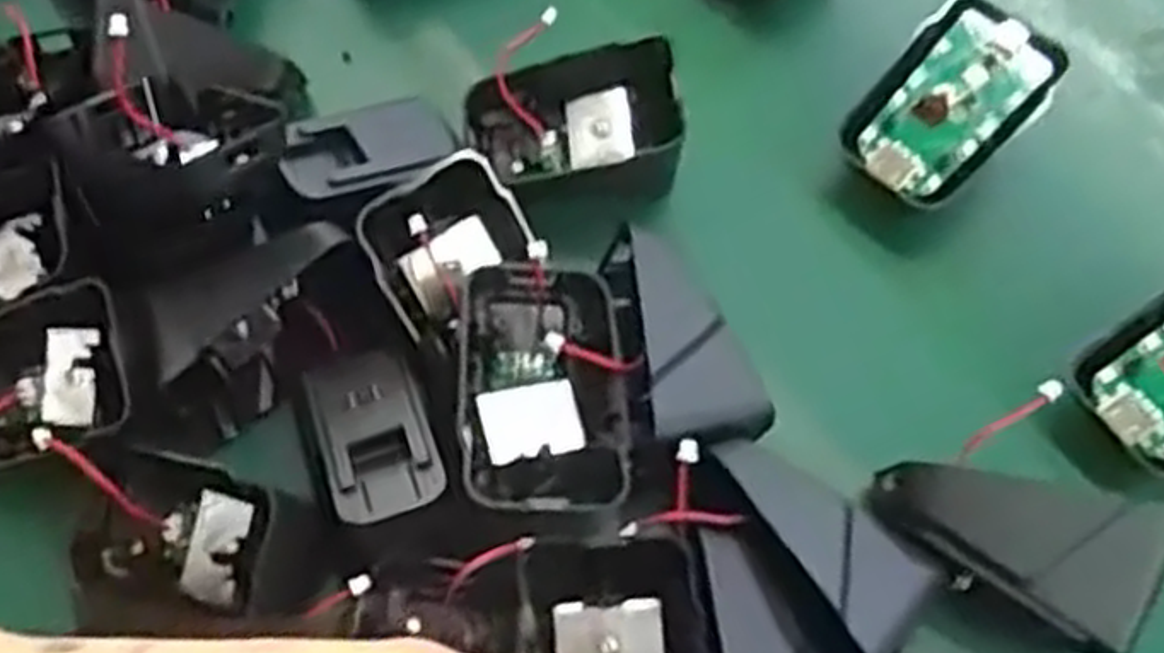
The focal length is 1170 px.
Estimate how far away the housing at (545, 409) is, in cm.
32.1
